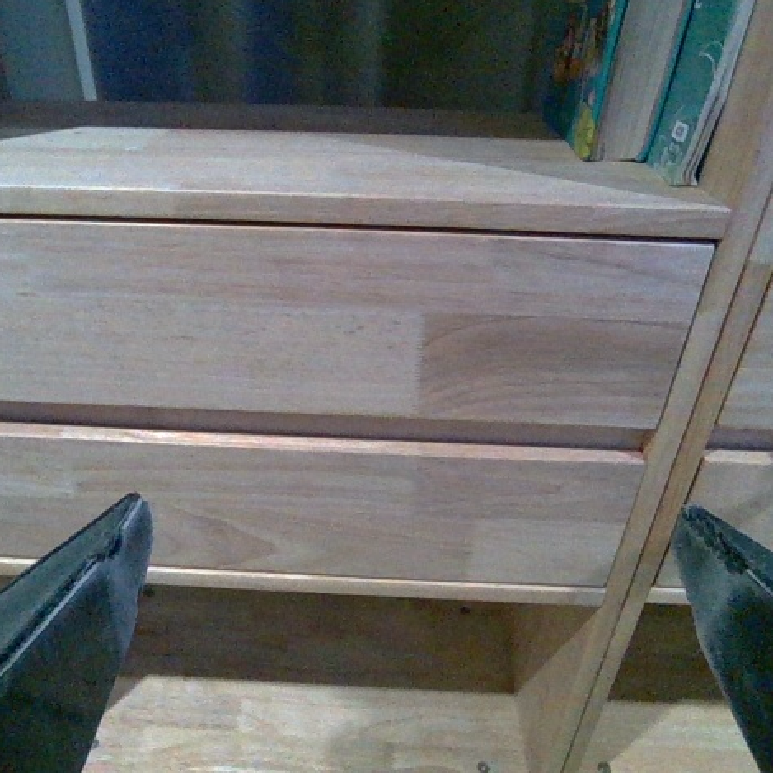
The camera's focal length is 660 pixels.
> What tool-frame translation puts the tip on the upright books at pixel (691, 73) in inches?
right by 7.8, then up by 1.4, then forward by 14.1
> State whether the drawer fronts at pixel (256, 312) appears left or right of the gripper.
left
> At what distance from the camera does the drawer fronts at pixel (256, 312) appear in inches?
16.3
